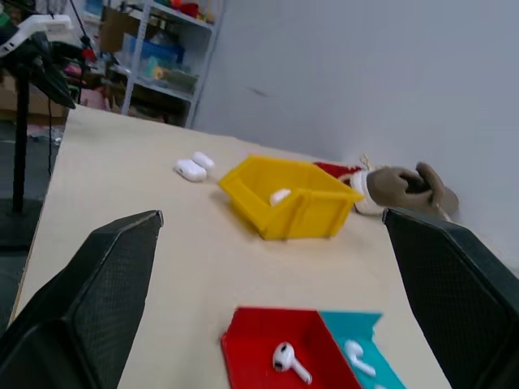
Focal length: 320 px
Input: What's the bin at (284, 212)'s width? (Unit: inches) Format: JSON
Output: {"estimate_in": 7.5}
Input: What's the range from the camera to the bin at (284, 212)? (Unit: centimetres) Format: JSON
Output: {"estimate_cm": 41.4}
